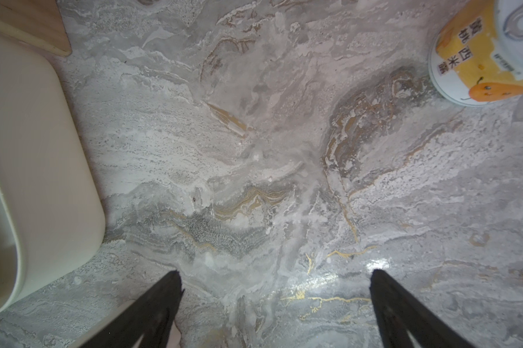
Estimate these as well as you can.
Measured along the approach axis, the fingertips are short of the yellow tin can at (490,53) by 71 millimetres.
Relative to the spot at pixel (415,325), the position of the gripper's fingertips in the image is higher.
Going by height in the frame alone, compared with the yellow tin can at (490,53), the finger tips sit lower.
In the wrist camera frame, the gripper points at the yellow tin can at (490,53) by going up.
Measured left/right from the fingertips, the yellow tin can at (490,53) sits 128 millimetres right.
